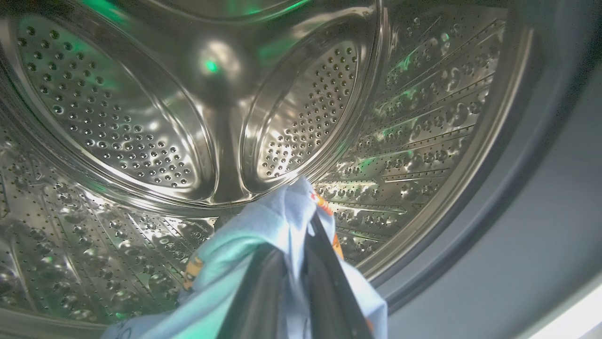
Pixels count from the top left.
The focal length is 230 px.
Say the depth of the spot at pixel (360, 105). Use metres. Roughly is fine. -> 0.31 metres.
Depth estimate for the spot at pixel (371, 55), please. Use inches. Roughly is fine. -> 11 inches, roughly.
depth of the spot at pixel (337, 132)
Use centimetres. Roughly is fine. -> It's 33 centimetres away.
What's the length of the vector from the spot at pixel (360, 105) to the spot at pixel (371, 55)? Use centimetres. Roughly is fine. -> That's roughly 6 centimetres.
